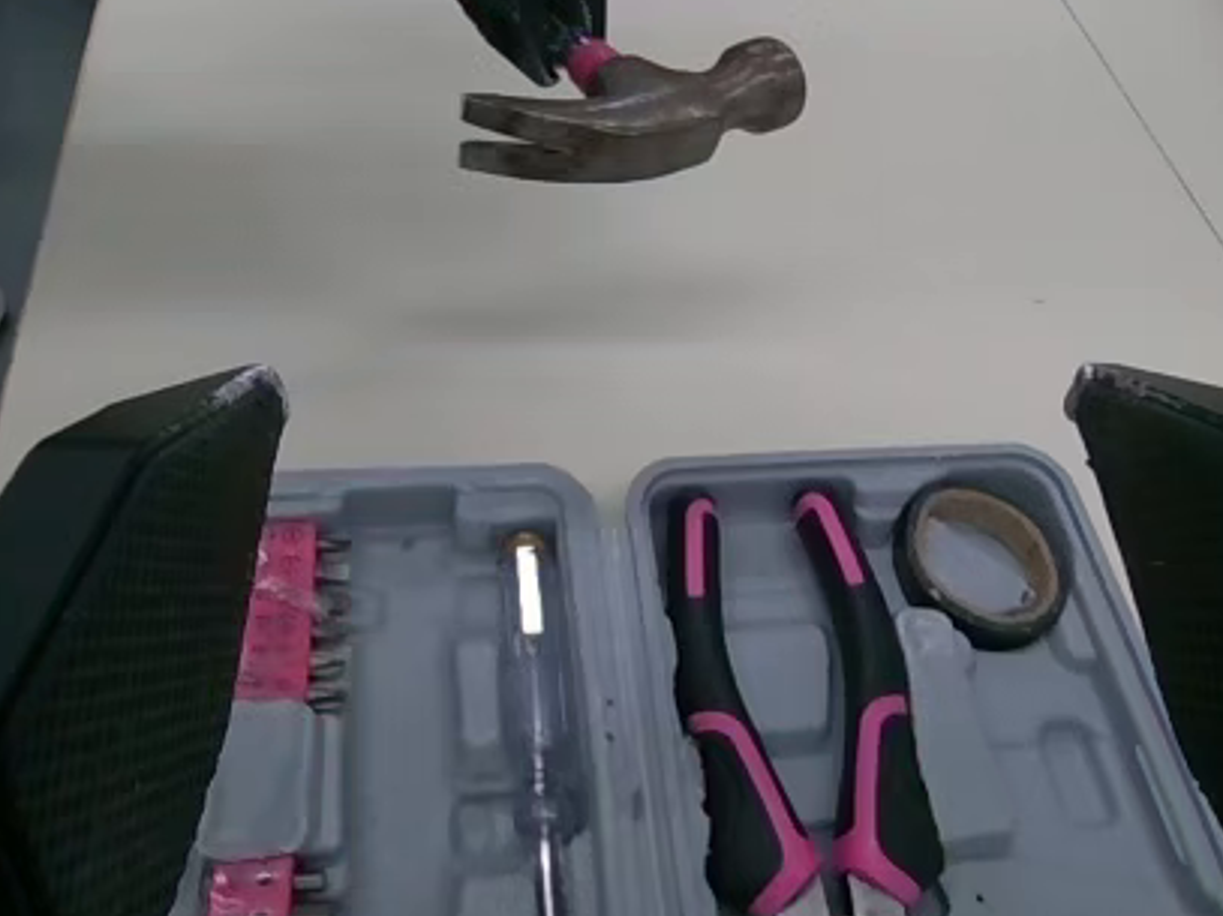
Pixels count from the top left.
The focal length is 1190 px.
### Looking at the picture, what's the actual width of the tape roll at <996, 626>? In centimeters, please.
4 cm.

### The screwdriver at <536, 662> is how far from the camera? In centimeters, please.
27 cm.

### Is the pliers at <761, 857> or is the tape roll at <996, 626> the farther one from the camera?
The tape roll.

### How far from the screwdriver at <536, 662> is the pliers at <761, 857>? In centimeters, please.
6 cm.

